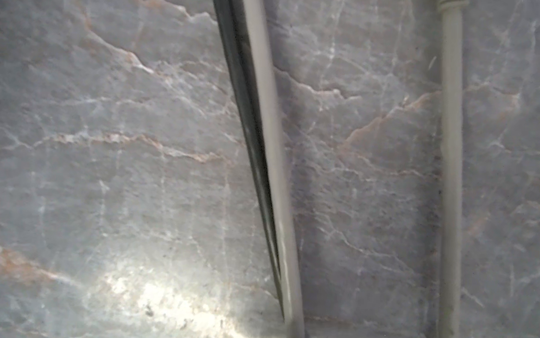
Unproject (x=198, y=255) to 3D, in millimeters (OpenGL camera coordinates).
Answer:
(-26, -30, -110)

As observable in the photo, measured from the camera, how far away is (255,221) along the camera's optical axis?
0.351 ft

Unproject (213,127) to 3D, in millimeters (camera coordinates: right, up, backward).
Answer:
(-19, 13, -107)

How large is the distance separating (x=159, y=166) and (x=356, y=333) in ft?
0.30

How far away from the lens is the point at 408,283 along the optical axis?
0.333 feet

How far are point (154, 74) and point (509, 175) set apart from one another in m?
0.13

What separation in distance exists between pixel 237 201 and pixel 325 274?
41mm

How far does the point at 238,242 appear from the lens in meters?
0.11

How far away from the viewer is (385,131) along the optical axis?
0.328 ft

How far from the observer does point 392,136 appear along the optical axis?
0.10 metres

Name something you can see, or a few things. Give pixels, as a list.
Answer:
- round grey cable (270, 123)

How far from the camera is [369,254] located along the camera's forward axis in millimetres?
103

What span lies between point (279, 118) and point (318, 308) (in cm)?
6.6

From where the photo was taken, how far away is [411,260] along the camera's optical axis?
0.10 meters

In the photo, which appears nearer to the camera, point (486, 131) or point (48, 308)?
point (486, 131)

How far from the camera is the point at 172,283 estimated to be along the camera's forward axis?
112 millimetres
